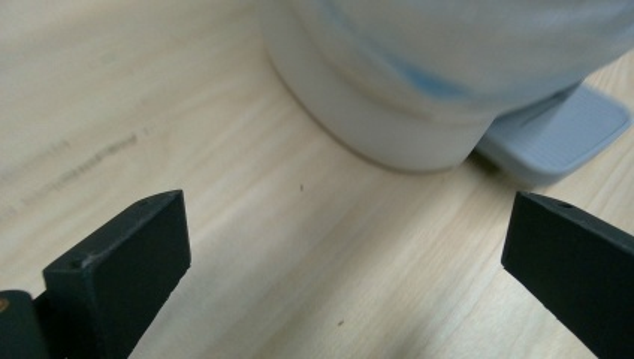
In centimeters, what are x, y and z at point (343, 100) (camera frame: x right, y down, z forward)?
(1.3, -3.7, 15.3)

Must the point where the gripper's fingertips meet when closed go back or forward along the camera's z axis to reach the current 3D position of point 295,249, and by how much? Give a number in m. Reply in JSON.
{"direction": "forward", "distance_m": 0.034}

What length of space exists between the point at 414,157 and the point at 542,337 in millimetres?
88

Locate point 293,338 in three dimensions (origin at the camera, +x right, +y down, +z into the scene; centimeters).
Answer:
(-0.8, 6.2, 12.5)

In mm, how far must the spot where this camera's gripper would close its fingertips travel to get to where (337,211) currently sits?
45

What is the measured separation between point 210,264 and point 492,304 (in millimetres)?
121

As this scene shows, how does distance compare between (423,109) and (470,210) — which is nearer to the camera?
(423,109)

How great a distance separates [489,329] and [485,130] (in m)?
0.082

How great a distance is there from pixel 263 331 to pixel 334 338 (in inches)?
1.09

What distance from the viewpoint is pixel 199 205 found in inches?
6.26

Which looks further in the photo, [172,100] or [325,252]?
[172,100]

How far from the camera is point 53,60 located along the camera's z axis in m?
0.225

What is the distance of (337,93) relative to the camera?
0.154m

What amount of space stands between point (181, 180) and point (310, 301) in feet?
0.296

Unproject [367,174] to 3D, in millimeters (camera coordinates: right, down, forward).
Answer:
(27, -2, 170)

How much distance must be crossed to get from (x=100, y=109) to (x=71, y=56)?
70 mm

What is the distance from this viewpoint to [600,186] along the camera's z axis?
0.542 ft

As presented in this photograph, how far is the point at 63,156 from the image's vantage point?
0.579 ft

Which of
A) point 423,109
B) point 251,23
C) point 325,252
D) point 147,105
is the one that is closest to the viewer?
point 423,109

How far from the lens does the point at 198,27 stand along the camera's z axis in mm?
249

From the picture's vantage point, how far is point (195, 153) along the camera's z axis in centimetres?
17.8

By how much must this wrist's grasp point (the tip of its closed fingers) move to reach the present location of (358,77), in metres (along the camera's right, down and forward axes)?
(0.006, -0.046, 0.013)

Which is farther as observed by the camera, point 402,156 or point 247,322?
point 402,156

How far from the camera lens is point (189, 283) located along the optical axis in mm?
137

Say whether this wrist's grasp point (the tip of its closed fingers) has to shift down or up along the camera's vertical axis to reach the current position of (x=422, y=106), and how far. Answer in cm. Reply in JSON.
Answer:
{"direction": "up", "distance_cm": 3.3}

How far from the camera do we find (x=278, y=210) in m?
0.157

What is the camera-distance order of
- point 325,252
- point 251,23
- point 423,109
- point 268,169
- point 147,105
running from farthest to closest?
point 251,23
point 147,105
point 268,169
point 325,252
point 423,109
